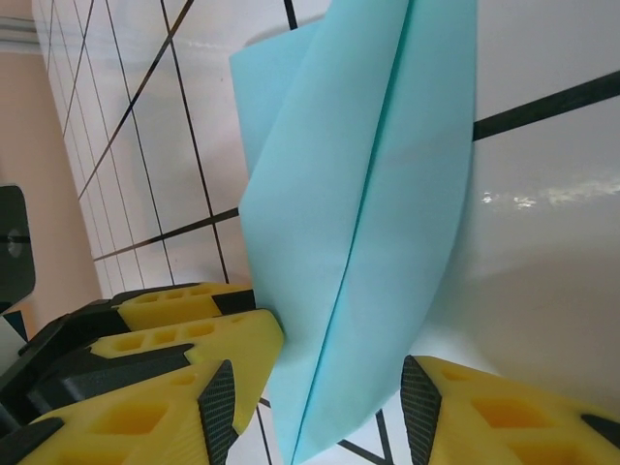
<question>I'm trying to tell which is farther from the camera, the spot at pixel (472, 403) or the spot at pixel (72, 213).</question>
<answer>spot at pixel (72, 213)</answer>
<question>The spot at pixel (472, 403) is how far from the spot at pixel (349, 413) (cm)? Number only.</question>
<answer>8.4</answer>
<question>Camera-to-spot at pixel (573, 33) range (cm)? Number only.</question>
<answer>6.7</answer>
